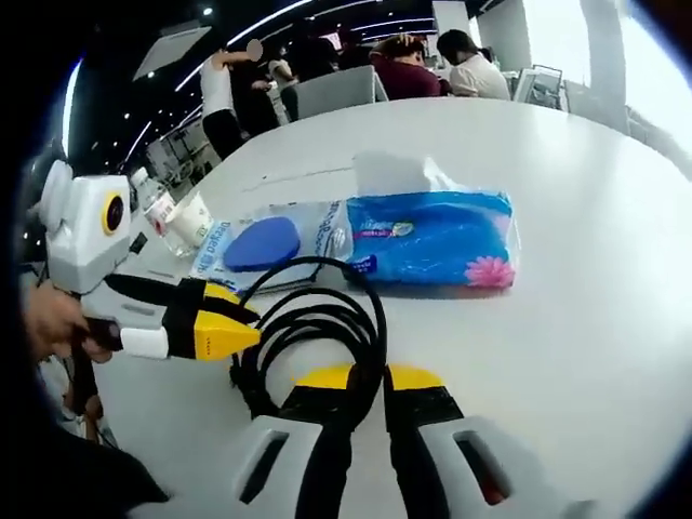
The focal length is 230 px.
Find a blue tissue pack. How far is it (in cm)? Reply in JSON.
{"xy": [434, 237], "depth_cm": 16.1}
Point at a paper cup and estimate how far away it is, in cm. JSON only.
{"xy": [190, 221], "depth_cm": 25.4}
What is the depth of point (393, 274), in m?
0.17
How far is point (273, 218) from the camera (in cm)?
27.9
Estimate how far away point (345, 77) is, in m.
0.77
